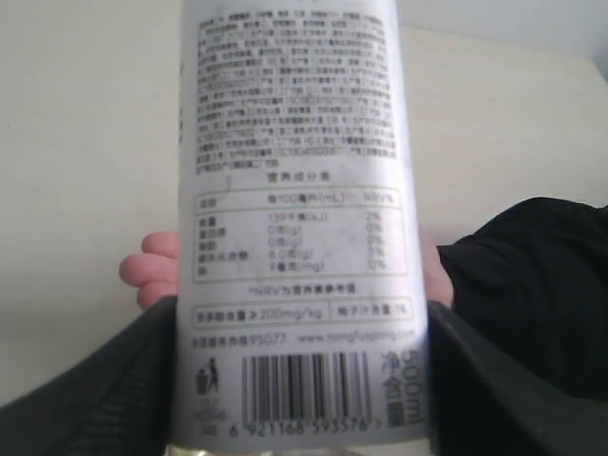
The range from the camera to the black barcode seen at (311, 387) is 10 cm.
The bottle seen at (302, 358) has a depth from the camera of 10 cm.
